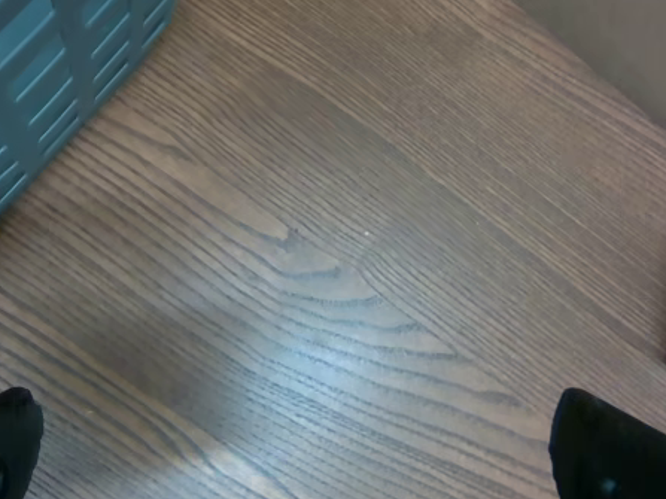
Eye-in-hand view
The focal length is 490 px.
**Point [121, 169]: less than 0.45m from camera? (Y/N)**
Y

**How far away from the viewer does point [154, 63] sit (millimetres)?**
285mm

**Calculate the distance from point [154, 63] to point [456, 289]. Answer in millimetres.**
239mm

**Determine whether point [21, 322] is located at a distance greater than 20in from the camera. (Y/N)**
N

